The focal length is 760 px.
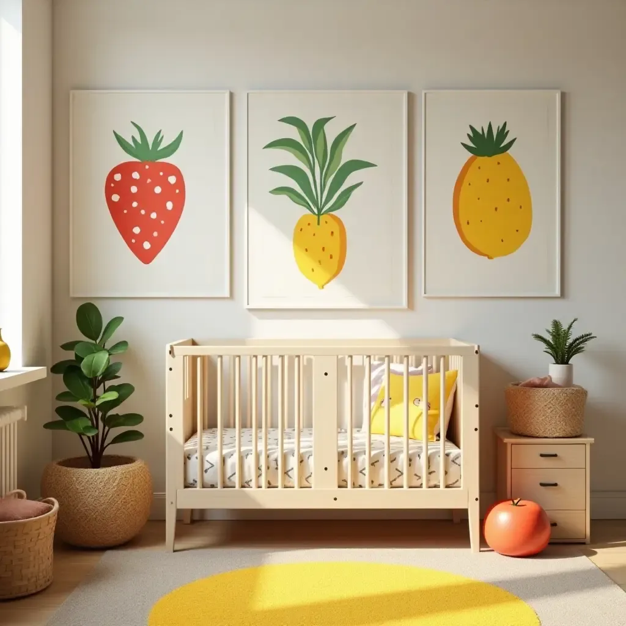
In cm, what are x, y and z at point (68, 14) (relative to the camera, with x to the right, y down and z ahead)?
(-110, -135, 343)

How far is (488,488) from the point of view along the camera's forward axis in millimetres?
3434

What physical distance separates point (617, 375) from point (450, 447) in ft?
3.26

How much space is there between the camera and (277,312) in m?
3.46

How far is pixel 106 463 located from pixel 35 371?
504 millimetres

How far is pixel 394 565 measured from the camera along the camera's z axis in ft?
8.94

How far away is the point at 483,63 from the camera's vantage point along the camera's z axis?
3.43m

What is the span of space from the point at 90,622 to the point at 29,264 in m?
1.55

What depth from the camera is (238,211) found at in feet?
11.3

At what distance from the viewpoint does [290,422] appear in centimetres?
347

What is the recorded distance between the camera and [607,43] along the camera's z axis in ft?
11.3

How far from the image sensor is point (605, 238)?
135 inches

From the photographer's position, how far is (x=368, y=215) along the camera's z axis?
343 cm

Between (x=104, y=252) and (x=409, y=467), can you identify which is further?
(x=104, y=252)

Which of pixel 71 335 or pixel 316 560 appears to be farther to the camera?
pixel 71 335

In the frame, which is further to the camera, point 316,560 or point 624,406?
point 624,406

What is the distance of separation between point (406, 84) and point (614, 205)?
3.58ft

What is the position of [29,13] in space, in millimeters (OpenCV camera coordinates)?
(-1179, -1243, 3152)

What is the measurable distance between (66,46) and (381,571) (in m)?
2.62

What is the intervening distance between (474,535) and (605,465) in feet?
3.02

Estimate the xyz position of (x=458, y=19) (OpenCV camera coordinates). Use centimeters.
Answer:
(66, -132, 343)
